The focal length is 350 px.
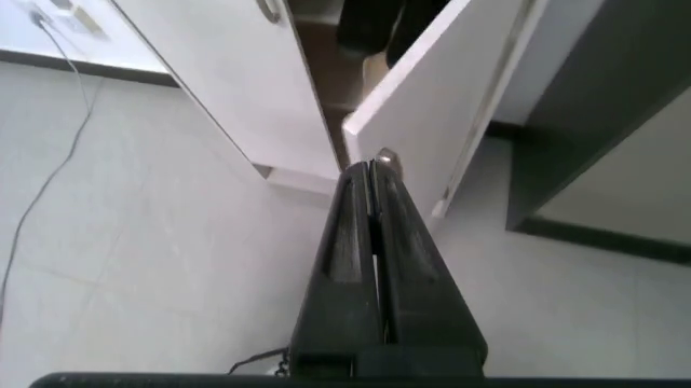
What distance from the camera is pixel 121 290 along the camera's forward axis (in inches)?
45.13

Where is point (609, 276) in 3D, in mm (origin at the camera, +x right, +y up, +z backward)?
(684, -213, -897)

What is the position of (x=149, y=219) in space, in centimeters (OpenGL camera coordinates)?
(-67.3, -8.9, -121.5)

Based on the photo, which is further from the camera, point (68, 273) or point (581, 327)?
point (68, 273)

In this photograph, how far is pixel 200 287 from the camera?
1.099m

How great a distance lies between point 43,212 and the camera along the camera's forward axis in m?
1.309

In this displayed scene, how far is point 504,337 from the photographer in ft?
2.921

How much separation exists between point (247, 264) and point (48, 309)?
28.74 inches

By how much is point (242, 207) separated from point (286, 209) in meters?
0.158

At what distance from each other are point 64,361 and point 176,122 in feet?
2.847

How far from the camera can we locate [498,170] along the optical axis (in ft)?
3.448

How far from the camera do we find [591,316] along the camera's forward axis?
0.872m

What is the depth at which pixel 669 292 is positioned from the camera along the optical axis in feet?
2.828

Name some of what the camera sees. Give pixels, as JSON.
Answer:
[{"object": "door handle", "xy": [388, 162]}]

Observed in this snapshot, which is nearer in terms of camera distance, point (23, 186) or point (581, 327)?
point (581, 327)

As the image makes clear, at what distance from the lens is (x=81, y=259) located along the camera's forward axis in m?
1.211

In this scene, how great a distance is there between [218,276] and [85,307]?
48.1 cm
